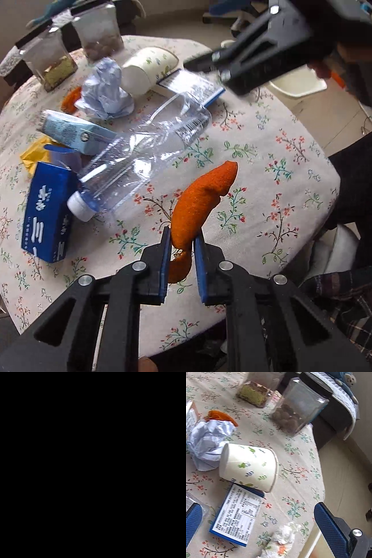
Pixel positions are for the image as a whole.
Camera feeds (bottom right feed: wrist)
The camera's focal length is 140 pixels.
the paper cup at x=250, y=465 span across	6 centimetres
